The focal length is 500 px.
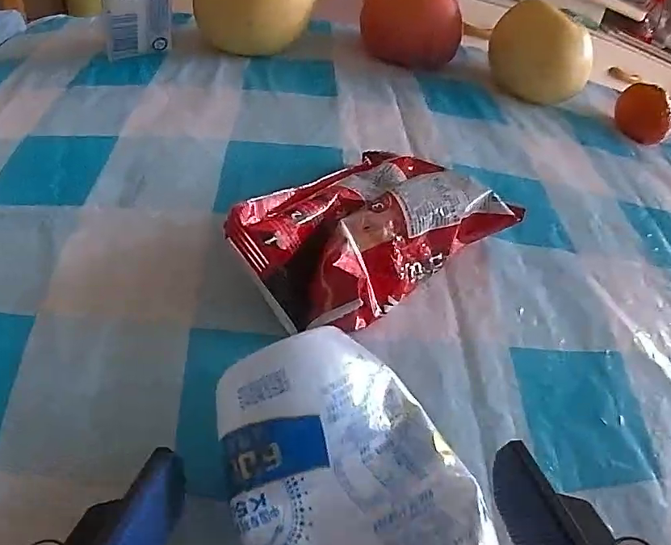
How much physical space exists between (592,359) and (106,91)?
0.288 meters

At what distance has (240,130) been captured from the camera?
241 millimetres

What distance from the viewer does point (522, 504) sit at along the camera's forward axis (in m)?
0.090

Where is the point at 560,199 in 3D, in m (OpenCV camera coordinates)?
(0.123, -0.042, 0.251)

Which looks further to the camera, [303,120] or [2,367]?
[303,120]

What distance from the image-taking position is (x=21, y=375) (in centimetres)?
13.3

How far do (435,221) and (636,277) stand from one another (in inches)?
4.89

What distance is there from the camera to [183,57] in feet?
0.976

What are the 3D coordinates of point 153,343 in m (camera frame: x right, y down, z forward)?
(-0.058, 0.022, 0.151)

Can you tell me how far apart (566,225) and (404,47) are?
0.556 ft

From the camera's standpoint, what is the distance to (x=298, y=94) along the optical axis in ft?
0.912

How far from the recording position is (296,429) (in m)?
0.109

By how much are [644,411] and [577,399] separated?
3.4cm

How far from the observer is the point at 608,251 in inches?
8.94

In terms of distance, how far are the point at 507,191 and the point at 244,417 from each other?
18.8cm

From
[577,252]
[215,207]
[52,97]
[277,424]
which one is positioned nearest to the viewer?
[277,424]

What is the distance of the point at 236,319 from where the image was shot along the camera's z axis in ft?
0.534

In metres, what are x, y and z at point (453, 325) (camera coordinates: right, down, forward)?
(0.043, 0.019, 0.175)

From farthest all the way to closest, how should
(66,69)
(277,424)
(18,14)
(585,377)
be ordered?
(18,14), (66,69), (585,377), (277,424)

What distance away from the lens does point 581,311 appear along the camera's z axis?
19.3 cm

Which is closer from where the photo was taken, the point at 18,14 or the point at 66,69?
the point at 66,69

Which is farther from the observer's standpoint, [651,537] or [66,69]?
[66,69]

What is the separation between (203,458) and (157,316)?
0.053 metres
